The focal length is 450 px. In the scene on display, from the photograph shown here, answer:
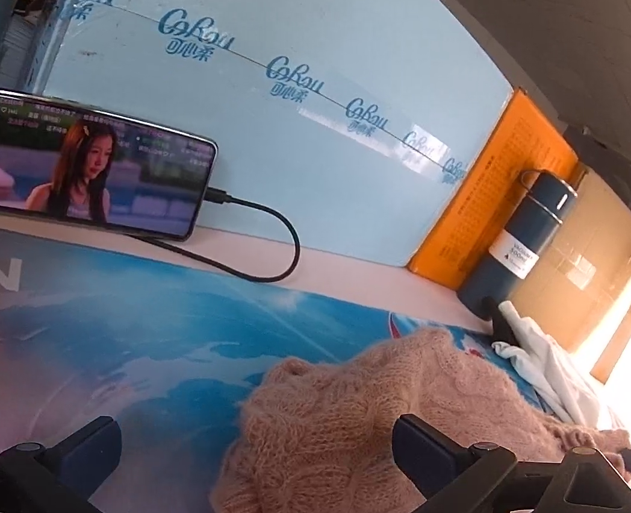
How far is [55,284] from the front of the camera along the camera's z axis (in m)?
0.196

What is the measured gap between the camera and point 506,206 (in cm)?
59.1

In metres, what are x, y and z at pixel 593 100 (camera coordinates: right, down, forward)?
(3.085, -1.779, 4.062)

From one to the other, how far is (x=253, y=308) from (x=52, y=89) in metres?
0.187

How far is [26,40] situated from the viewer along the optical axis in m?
0.332

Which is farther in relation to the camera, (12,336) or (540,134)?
(540,134)

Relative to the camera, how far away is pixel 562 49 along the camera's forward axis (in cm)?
351.5

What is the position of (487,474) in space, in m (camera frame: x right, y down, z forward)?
(0.038, 0.045, 0.084)

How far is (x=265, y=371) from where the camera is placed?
0.229 metres

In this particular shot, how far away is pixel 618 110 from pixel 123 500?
5.171 metres

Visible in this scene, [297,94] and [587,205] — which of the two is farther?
[587,205]

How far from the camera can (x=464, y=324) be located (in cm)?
50.6

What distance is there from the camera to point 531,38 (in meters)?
3.775

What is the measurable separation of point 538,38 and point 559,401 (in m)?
4.463

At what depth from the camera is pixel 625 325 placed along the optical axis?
696 millimetres

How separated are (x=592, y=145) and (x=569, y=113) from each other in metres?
0.579

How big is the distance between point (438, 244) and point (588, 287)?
32.3cm

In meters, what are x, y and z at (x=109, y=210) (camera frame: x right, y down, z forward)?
(-0.130, -0.032, 0.264)

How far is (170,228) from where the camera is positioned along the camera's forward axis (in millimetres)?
294

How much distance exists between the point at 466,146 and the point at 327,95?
0.736 ft

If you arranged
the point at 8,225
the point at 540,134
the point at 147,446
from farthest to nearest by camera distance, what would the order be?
the point at 540,134
the point at 8,225
the point at 147,446

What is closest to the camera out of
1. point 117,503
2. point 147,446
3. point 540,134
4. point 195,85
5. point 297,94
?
point 117,503

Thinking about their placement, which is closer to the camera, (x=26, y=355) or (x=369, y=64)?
(x=26, y=355)
